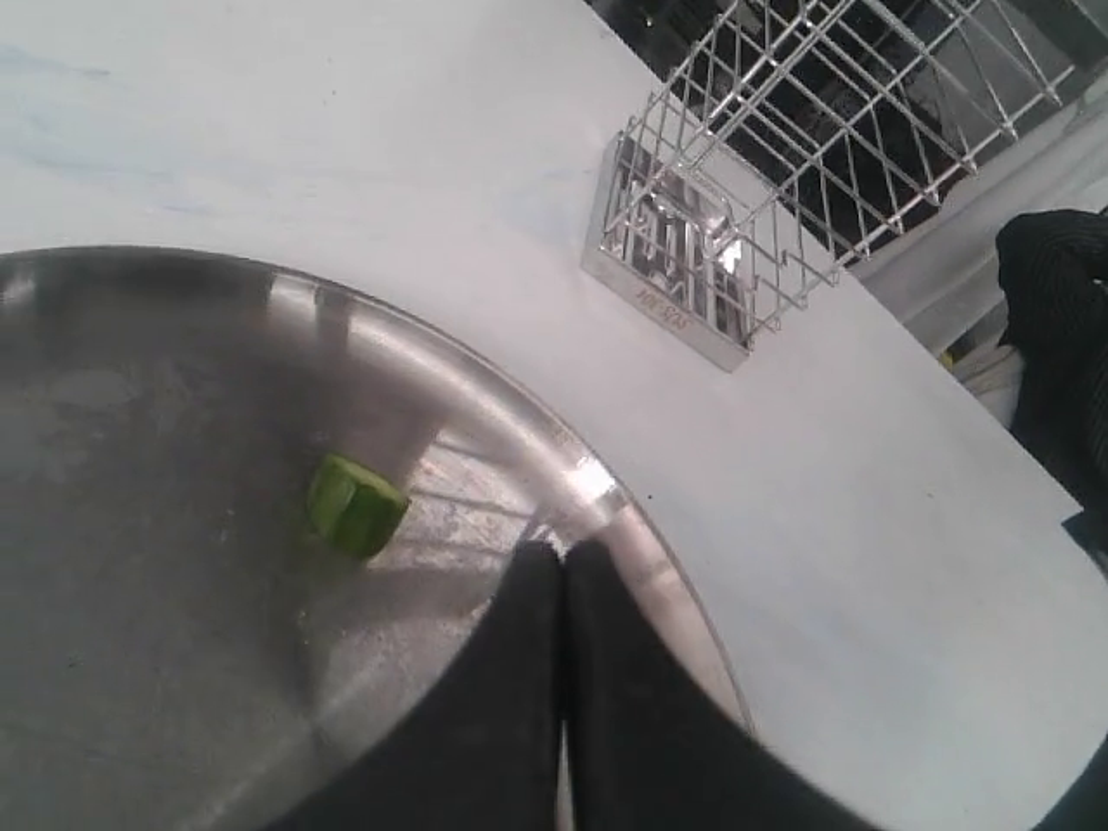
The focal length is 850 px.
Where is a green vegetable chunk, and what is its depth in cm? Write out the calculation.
Location: (357, 504)
Opposite edges: (310, 486), (393, 532)
Size in the image = √((393 − 310)² + (532 − 486)²) = 95 px
True size ≈ 2.5 cm
Depth = focal length × true size ÷ size in the image = 850 × 2.5 ÷ 95 = 22.4 cm
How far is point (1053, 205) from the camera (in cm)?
200.0
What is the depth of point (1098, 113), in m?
1.917
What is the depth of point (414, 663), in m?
0.220
